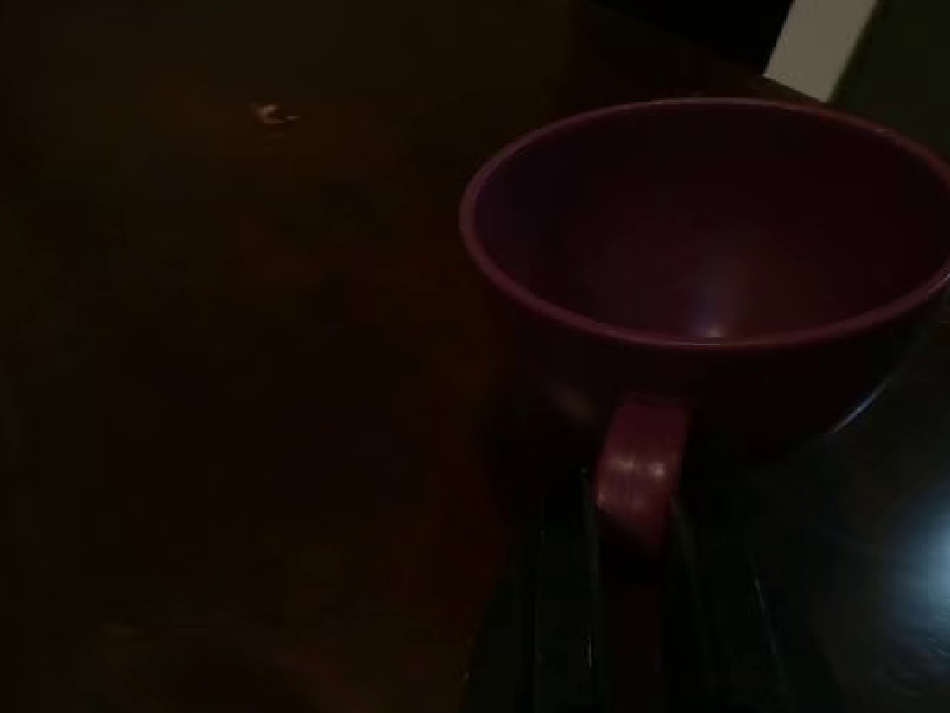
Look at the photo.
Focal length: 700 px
Query: Trimming the picture strip by strip from its bottom, does the handle survive longer than the purple cup?
Result: no
Query: When rendering a z-buffer whose values increase with distance from the camera, which has the larger value, the purple cup or the handle?
Result: the purple cup
Query: To bring the camera into contact with one of the purple cup or the handle, which needs more travel?
Result: the purple cup
